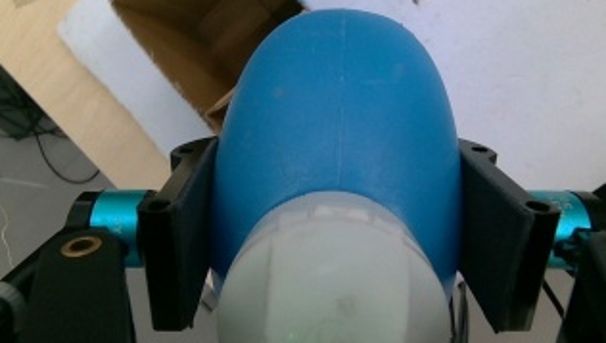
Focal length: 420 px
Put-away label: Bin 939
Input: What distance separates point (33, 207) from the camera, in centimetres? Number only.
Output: 125.1
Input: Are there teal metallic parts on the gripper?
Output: Yes, there are teal metallic parts on both sides of the gripper.
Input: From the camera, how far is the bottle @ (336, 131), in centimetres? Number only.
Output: 8.6
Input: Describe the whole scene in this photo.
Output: A gripper with two black jaws and teal fittings is around a smooth blue object that has a whitish, cap-like part nearest the camera. Behind it are a pale wooden surface, a white surface and an open brown box. A grey floor with a dark cable shows at the left.
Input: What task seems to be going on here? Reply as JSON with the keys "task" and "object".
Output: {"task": "gripping or handling an object", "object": "blue bottle-like item with a whitish cap"}
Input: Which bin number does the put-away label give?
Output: The label gives bin 939.
